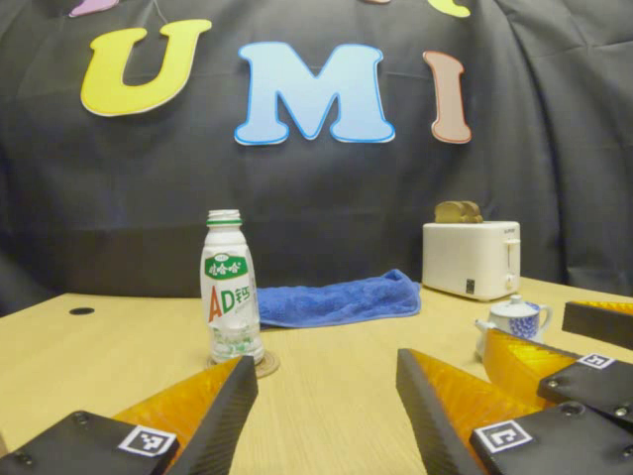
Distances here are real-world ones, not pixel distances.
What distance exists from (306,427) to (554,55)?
4.148 ft

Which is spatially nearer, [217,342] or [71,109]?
[217,342]

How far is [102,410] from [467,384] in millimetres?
340

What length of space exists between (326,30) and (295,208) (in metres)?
0.573

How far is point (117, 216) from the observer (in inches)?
25.93

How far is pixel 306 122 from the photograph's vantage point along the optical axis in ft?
2.352

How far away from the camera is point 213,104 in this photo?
670 millimetres

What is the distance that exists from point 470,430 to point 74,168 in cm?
88.9

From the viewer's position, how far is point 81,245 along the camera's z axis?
64.8 cm

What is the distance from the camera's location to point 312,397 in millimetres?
307

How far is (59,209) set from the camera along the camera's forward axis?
2.036ft

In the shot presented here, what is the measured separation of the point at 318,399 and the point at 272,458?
11.1 centimetres

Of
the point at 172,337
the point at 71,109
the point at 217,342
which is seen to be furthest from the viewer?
the point at 71,109

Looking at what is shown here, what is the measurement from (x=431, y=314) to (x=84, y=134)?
3.023 ft

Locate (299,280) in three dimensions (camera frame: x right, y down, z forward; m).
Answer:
(-0.041, 0.116, 0.762)

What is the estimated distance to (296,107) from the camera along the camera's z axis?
70.8 cm

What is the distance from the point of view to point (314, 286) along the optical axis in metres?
0.769

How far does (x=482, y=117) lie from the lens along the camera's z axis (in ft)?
2.772

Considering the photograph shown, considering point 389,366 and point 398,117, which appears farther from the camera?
point 398,117

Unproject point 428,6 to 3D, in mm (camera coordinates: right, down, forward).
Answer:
(381, -892, 767)

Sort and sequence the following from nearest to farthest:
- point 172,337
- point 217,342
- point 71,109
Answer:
point 217,342
point 172,337
point 71,109

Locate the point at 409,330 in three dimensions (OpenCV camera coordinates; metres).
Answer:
(0.151, 0.175, 0.492)

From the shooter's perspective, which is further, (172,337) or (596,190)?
(596,190)
